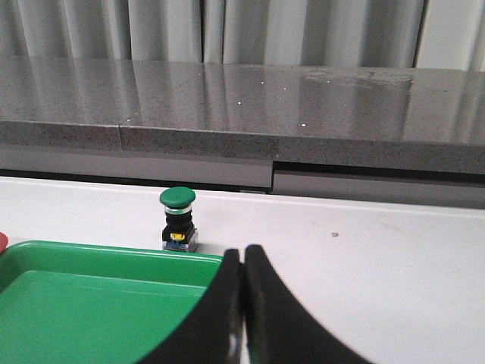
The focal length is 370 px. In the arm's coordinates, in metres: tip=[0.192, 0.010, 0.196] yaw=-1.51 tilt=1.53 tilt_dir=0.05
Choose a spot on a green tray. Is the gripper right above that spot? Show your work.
Green tray: pixel (79, 303)
Going straight down, the gripper lands: below the picture
Gap right in the picture ≈ -0.153 m
Gap up in the picture ≈ 0.185 m
Picture right, in the arm's axes = (cos(yaw), sin(yaw)) = (cos(-1.51), sin(-1.51)) = (0.061, -0.998)
Picture up, in the arm's axes = (-sin(yaw), cos(yaw)) = (0.998, 0.061)
Move = gap right × picture right + gap up × picture up = -0.153 × (0.061, -0.998) + 0.185 × (0.998, 0.061) = (0.175, 0.164) m
Target = tip + move = (0.192, 0.010) + (0.175, 0.164) = (0.367, 0.174) m
Length of the move = √(0.175² + 0.164²) = 0.240 m
Lined up (within 0.02 m)? 0.240 ≥ 0.02, so no
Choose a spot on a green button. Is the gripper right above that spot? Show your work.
Green button: pixel (176, 197)
Going straight down, the gripper lands: below the picture
Gap right in the picture ≈ -0.071 m
Gap up in the picture ≈ 0.257 m
Picture right, in the arm's axes = (cos(yaw), sin(yaw)) = (cos(-1.51), sin(-1.51)) = (0.061, -0.998)
Picture up, in the arm's axes = (-sin(yaw), cos(yaw)) = (0.998, 0.061)
Move = gap right × picture right + gap up × picture up = -0.071 × (0.061, -0.998) + 0.257 × (0.998, 0.061) = (0.252, 0.087) m
Target = tip + move = (0.192, 0.010) + (0.252, 0.087) = (0.444, 0.097) m
Length of the move = √(0.252² + 0.087²) = 0.267 m
Lined up (within 0.02 m)? 0.267 ≥ 0.02, so no
